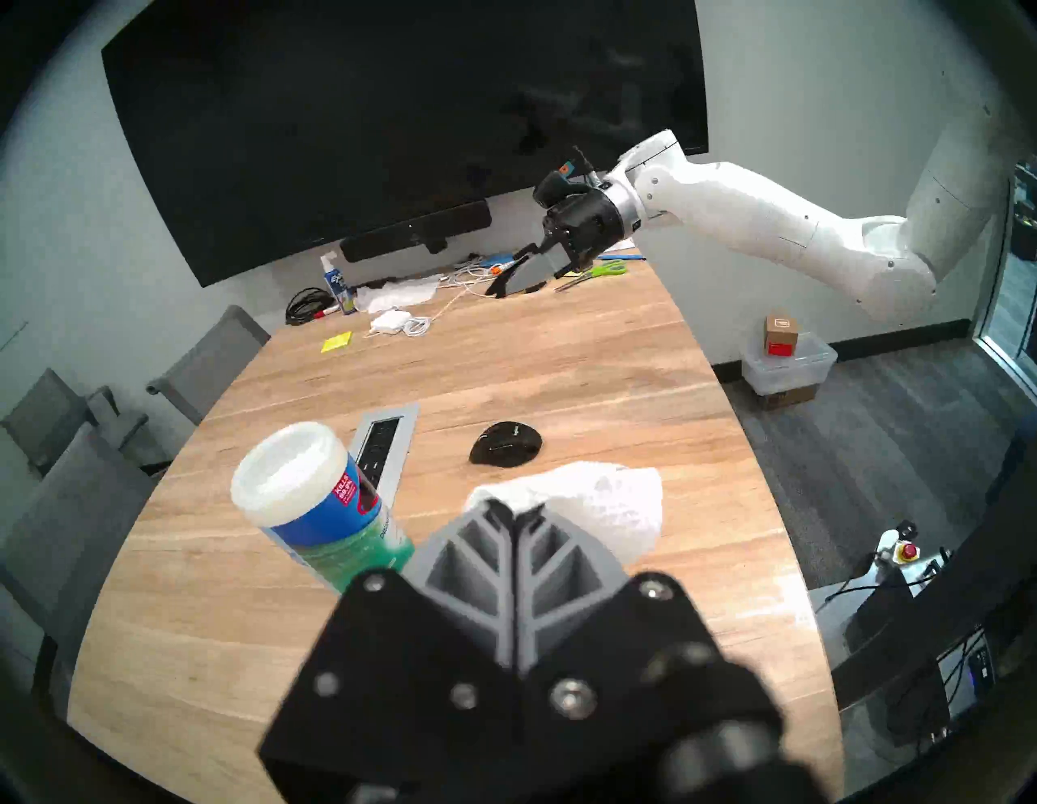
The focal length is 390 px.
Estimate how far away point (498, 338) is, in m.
0.857
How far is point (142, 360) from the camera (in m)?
1.566
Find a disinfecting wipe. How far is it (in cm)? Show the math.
Pixel: (297, 487)
Opposite edges: (279, 544), (366, 478)
Size in pixels = sqrt((366 - 279)^2 + (544 - 478)^2) = 109 px
Actual size ≈ 9.6 cm
Depth = focal length * actual size / size in pixels = 390 * 9.6 / 109 = 34.3 cm
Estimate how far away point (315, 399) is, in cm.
84.7
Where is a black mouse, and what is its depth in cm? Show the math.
Pixel: (505, 442)
Opposite edges: (476, 440), (539, 448)
Size in pixels = sqrt((539 - 476)^2 + (448 - 440)^2) = 64 px
Actual size ≈ 9.2 cm
Depth = focal length * actual size / size in pixels = 390 * 9.2 / 64 = 56.1 cm
